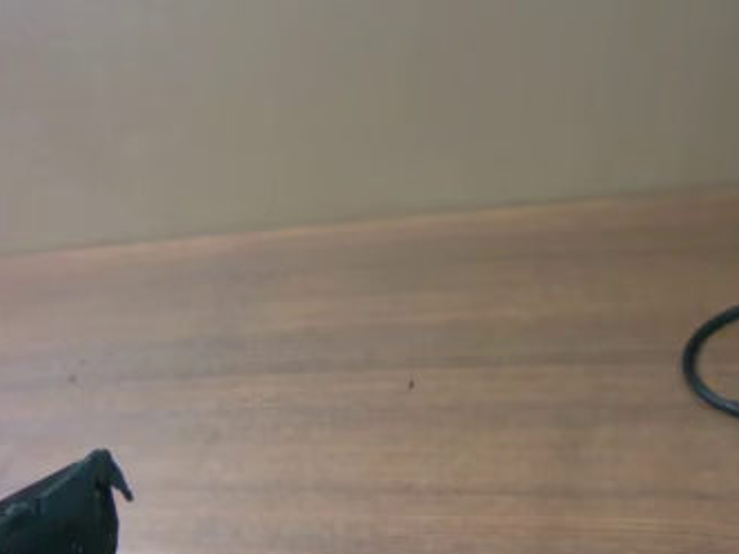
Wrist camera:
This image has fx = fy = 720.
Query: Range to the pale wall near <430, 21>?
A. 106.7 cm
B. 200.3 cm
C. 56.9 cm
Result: C
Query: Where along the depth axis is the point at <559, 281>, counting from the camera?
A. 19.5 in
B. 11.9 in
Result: A
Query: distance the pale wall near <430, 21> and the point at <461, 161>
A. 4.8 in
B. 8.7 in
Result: A
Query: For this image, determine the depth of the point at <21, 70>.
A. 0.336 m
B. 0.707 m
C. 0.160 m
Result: B
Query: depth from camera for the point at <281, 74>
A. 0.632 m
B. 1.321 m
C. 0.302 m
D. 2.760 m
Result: A
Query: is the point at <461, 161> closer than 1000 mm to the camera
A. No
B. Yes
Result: B
